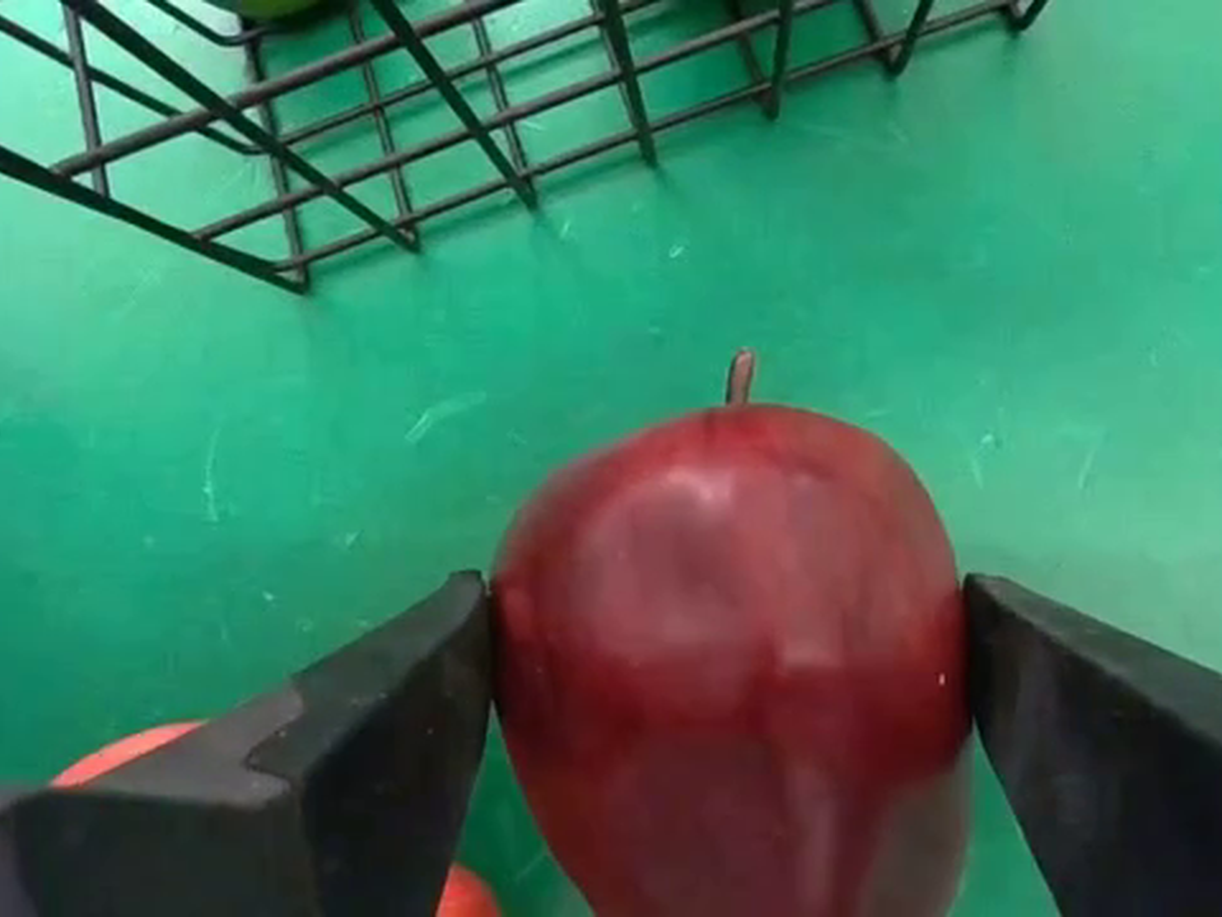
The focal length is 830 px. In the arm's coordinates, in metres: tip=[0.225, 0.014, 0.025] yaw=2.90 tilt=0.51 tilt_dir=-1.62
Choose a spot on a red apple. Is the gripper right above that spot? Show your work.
Red apple: pixel (731, 620)
Going straight down, the gripper lands at: (732, 610)
Error right in the picture ≈ 0.000 m
Error up in the picture ≈ 0.000 m
Picture right, in the arm's axes = (cos(yaw), sin(yaw)) = (cos(2.90), sin(2.90)) = (-0.971, 0.239)
Picture up, in the arm's axes = (-sin(yaw), cos(yaw)) = (-0.239, -0.971)
Move = error right × picture right + error up × picture up = 0.000 × (-0.971, 0.239) + 0.000 × (-0.239, -0.971) = (0.000, 0.000) m
Target = tip + move = (0.225, 0.014) + (0.000, 0.000) = (0.225, 0.014) m
Length of the move = √(0.000² + 0.000²) = 0.000 m
Lined up (within 0.02 m)? 0.000 < 0.02, so yes
